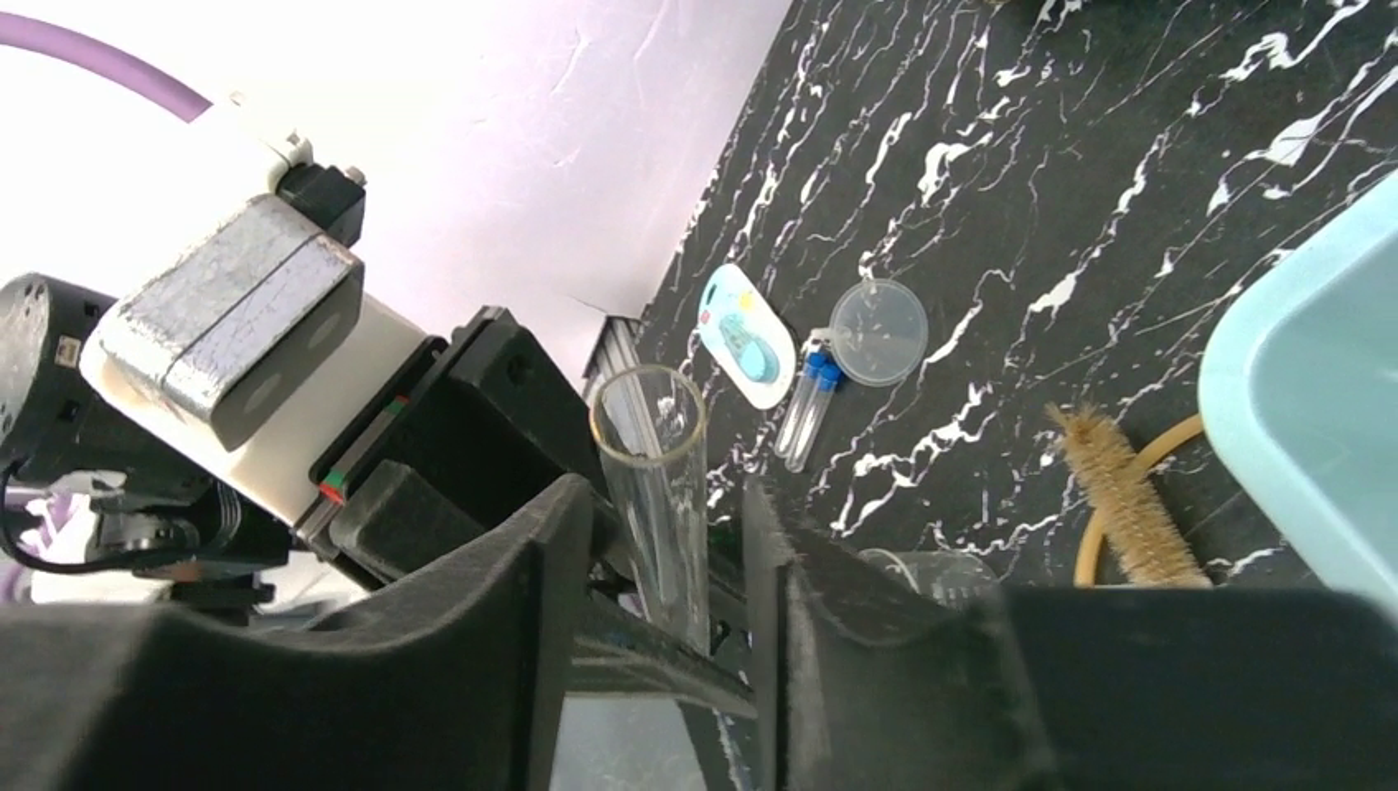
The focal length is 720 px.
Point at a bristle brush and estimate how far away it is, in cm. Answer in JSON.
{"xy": [1153, 552], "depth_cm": 29.2}
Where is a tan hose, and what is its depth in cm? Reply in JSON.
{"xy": [1153, 452], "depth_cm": 31.3}
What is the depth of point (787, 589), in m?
0.085
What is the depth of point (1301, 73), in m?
0.283
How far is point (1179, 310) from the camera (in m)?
0.313
